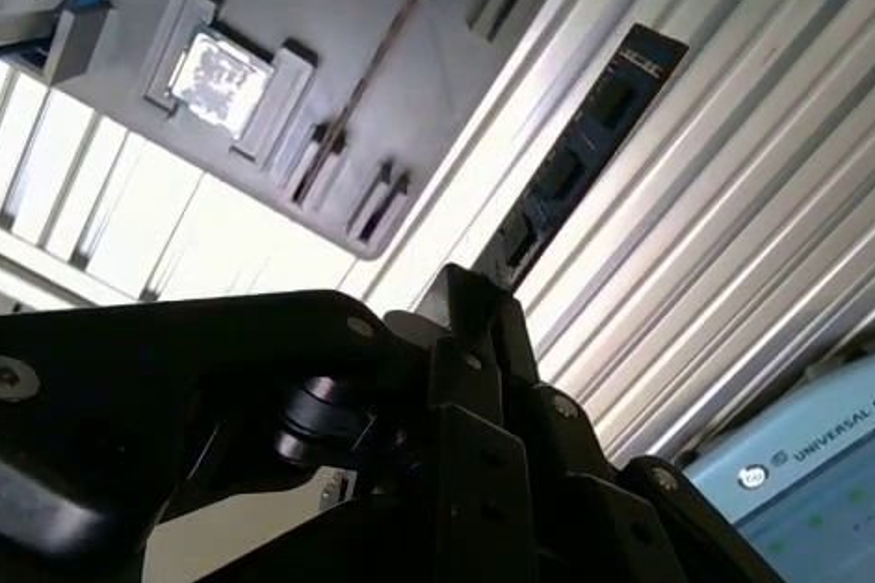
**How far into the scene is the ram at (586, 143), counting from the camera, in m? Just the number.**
0.14

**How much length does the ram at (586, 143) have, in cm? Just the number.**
6

